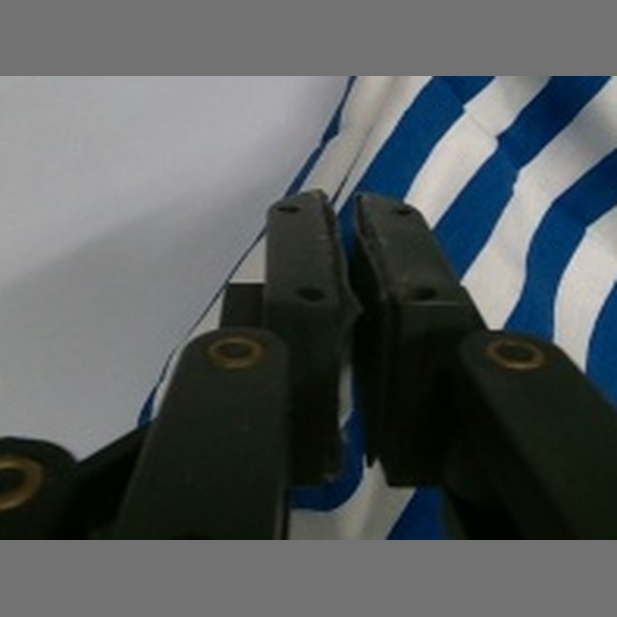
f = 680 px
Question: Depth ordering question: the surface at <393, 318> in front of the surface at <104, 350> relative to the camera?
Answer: yes

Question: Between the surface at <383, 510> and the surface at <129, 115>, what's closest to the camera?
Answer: surface at <383, 510>

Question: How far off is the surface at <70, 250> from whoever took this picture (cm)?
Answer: 13.2

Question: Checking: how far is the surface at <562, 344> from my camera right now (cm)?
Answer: 14.8

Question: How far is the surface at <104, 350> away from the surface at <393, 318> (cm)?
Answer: 7.0

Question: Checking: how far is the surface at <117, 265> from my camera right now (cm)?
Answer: 13.4

